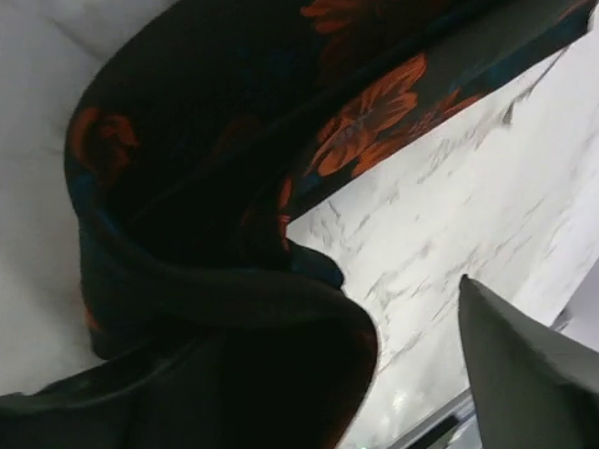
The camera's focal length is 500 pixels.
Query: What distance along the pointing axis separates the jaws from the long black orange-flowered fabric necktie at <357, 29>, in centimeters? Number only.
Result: 2.1
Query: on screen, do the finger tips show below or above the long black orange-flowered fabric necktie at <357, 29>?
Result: Below
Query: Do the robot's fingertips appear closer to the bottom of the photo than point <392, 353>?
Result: No
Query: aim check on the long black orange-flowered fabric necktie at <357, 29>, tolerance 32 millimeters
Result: No
